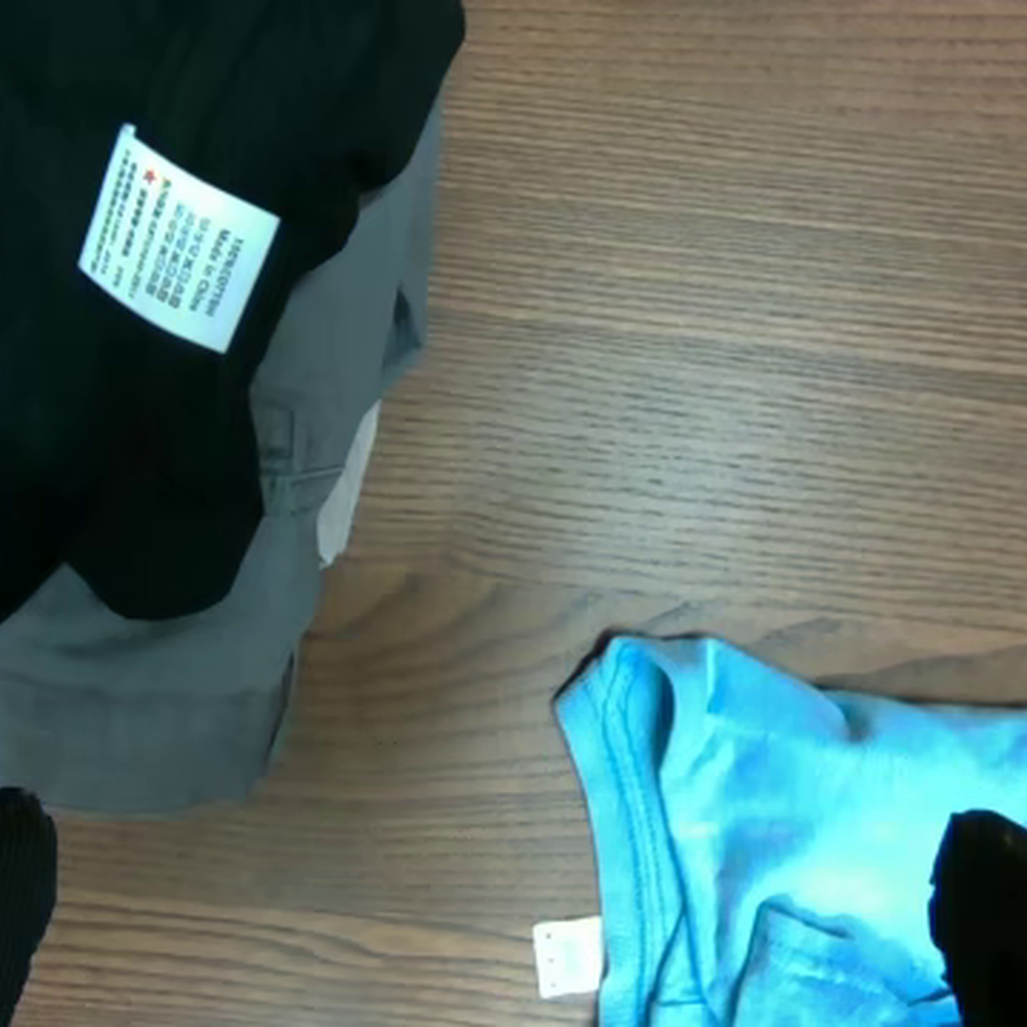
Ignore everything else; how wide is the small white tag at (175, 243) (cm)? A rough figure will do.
Approximately 3 centimetres.
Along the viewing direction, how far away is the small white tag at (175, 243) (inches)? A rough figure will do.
Approximately 6 inches.
